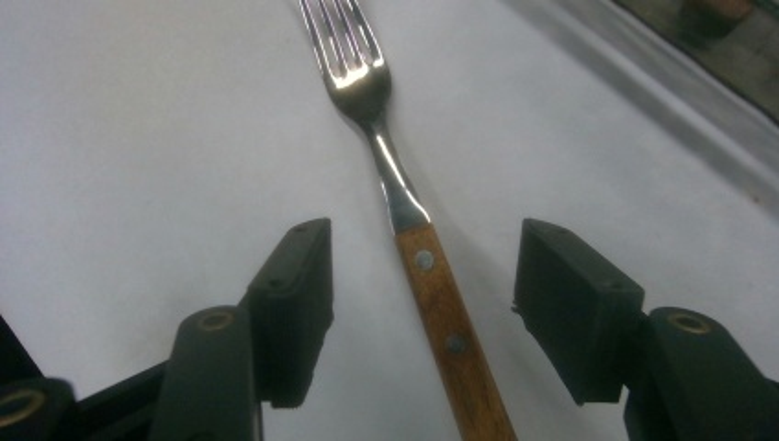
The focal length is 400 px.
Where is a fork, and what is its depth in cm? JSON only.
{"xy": [349, 59], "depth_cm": 15.0}
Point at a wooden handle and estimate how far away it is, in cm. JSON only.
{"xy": [463, 370], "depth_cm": 12.1}
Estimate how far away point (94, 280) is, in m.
0.152
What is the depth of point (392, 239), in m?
0.140
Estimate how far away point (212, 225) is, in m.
0.149
